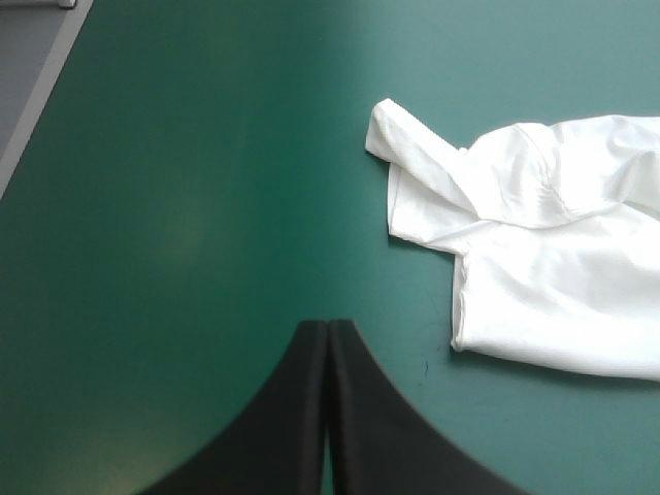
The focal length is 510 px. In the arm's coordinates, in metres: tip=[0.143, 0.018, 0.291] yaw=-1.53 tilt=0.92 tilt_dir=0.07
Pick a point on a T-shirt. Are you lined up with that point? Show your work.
T-shirt: pixel (535, 258)
Spot straight below the gripper: (347, 468)
Gap right in the image ≈ 0.144 m
Gap up in the image ≈ 0.133 m
Image right, in the arm's axes = (cos(yaw), sin(yaw)) = (cos(-1.53), sin(-1.53)) = (0.041, -0.999)
Image up, in the arm's axes = (-sin(yaw), cos(yaw)) = (0.999, 0.041)
Move = gap right · image right + gap up · image up = 0.144 · (0.041, -0.999) + 0.133 · (0.999, 0.041) = (0.139, -0.138) m
Goal = tip + move = (0.143, 0.018) + (0.139, -0.138) = (0.282, -0.120) m
Length of the move = √(0.139² + (-0.138)²) = 0.196 m
Lined up (within 0.02 m)? 0.196 ≥ 0.02, so no
